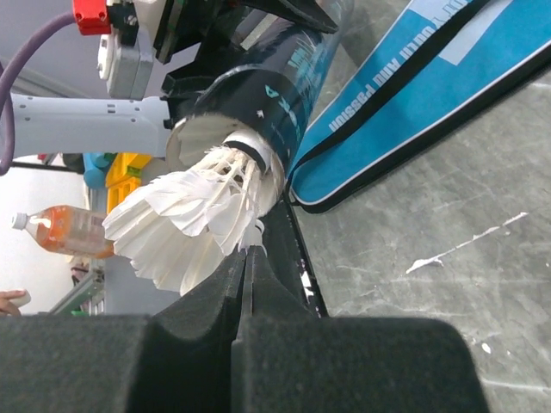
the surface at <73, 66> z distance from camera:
26 in
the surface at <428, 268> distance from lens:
14 in
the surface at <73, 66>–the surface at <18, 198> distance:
75 in
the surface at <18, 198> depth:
85 in
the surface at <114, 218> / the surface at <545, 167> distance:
13 in
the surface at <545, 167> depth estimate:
12 in
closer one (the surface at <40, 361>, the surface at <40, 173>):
the surface at <40, 361>
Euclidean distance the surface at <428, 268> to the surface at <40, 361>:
14 in
